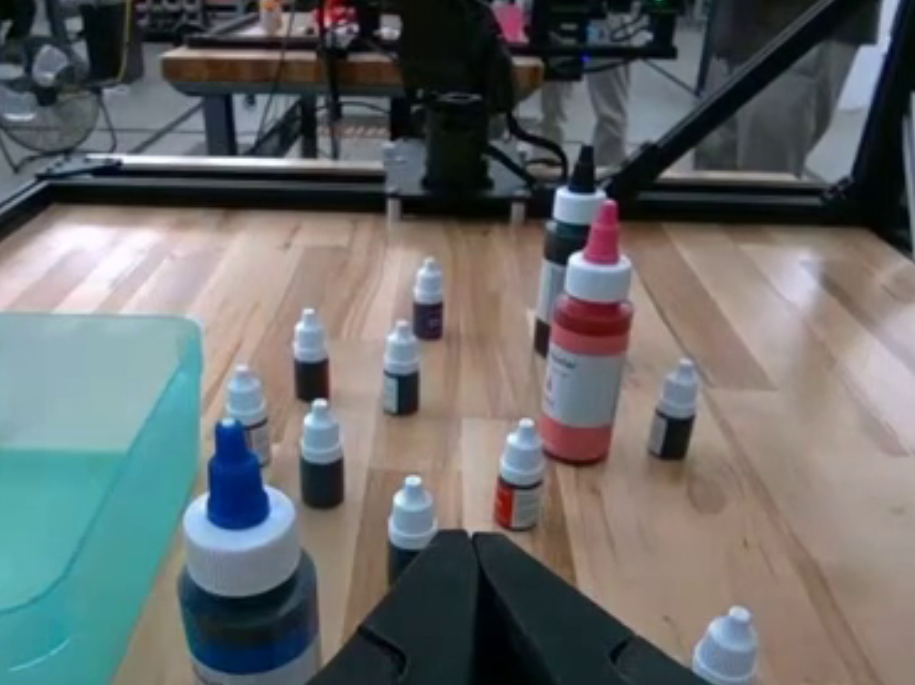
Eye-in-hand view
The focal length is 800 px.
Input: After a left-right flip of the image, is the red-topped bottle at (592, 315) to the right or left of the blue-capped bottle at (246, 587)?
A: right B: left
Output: B: left
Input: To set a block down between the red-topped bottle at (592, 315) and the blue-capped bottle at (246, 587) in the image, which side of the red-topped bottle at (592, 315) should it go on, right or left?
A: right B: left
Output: B: left
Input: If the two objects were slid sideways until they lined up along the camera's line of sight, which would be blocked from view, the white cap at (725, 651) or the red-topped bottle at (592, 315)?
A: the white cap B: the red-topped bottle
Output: B: the red-topped bottle
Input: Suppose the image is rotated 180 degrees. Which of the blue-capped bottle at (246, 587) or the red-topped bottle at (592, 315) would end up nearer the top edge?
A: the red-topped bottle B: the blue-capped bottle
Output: B: the blue-capped bottle
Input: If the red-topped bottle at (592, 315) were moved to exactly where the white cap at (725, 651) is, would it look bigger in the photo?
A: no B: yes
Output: B: yes
